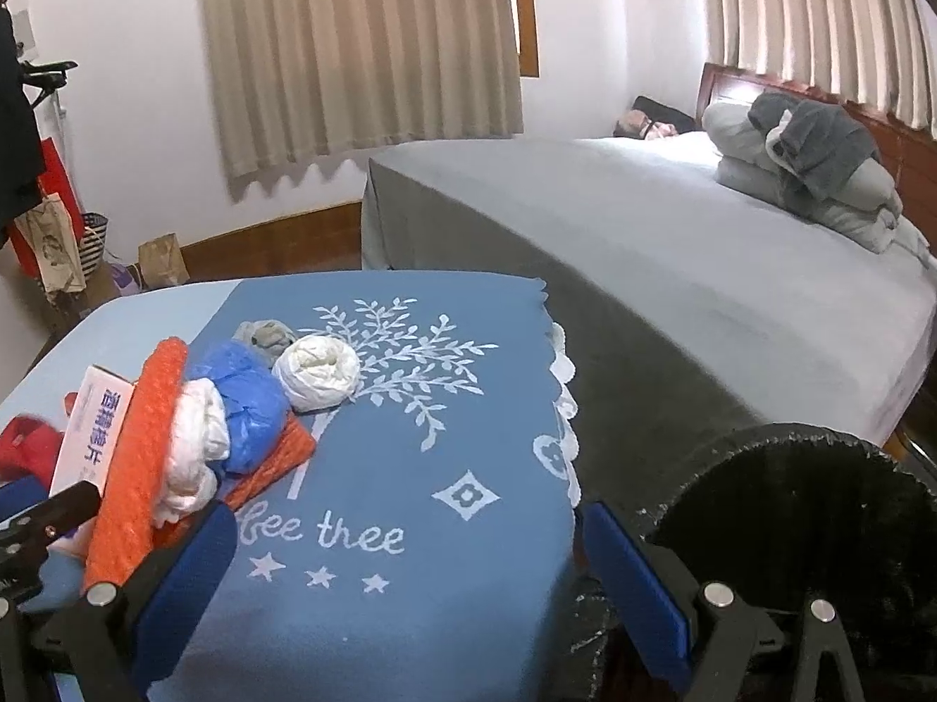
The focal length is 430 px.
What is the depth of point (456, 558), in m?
0.193
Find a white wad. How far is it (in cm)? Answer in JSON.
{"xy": [318, 366], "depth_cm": 27.0}
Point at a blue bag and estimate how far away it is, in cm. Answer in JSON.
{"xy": [248, 398], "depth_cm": 23.0}
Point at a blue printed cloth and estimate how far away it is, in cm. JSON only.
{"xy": [410, 630], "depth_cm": 16.6}
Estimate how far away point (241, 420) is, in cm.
22.0
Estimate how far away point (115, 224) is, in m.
1.664
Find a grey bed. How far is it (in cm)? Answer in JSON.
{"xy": [692, 257], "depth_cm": 54.0}
